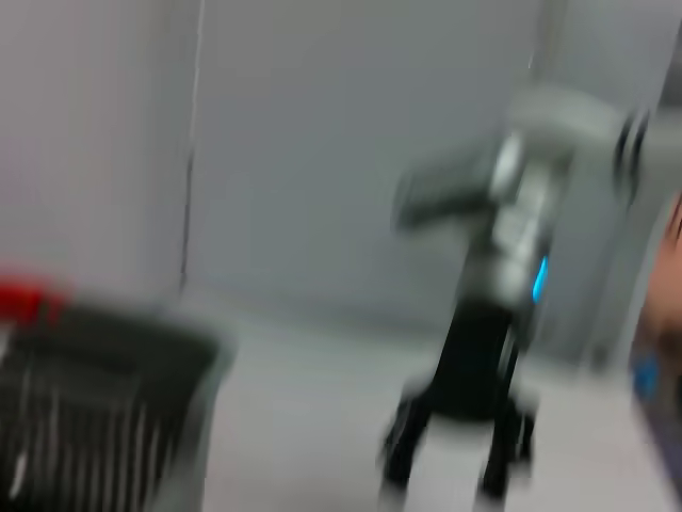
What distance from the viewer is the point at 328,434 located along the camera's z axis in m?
0.69

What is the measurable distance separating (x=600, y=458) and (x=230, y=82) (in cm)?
60.1

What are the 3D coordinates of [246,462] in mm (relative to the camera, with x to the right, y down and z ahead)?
(-82, 191, 615)

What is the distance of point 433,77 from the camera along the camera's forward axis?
2.429 ft

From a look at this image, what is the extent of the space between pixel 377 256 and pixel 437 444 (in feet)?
0.77

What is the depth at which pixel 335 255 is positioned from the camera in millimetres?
811

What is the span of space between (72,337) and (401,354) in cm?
46.1

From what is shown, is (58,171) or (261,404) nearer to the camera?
(58,171)

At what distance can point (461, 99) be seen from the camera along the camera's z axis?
29.19 inches

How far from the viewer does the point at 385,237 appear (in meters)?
0.80

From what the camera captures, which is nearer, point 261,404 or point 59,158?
point 59,158

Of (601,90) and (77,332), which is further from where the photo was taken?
(601,90)

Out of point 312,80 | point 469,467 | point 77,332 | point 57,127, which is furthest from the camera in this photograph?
point 312,80

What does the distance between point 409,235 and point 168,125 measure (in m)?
0.31

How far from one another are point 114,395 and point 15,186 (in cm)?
23.2

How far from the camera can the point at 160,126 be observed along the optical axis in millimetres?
732

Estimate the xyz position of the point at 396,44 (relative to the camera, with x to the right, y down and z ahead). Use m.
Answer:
(0.071, -0.245, 0.738)

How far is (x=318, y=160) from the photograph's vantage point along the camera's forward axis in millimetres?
784

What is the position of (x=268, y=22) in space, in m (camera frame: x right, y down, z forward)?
(-0.077, -0.275, 0.755)

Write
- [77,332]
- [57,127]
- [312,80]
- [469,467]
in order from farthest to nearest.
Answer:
1. [312,80]
2. [469,467]
3. [57,127]
4. [77,332]

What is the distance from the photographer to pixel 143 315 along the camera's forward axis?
46.7 cm

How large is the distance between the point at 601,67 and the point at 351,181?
1.012 ft

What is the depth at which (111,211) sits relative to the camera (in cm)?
66.4
